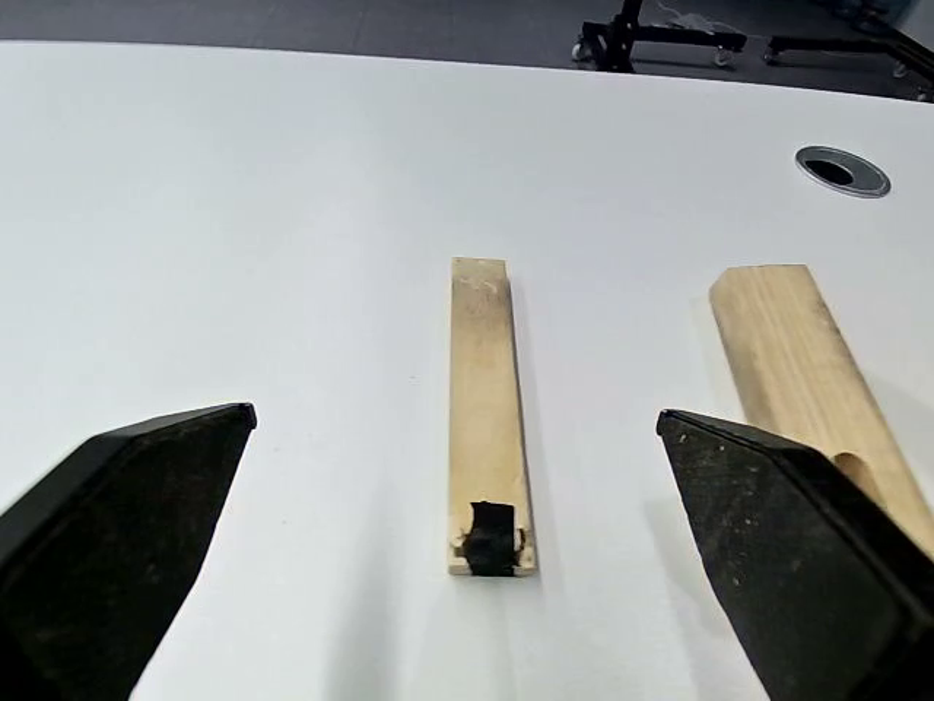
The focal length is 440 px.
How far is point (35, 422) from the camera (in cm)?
15.9
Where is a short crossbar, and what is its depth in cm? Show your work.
Location: (483, 367)
Edge pixels: (450, 416), (521, 416)
Size in the image = 521 - 450 = 71 px
Real size ~ 2.5 cm
Distance from the camera = focal length * real size / size in the image = 440 * 2.5 / 71 = 15.5 cm
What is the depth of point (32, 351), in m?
0.177
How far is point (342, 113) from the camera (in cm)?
30.2
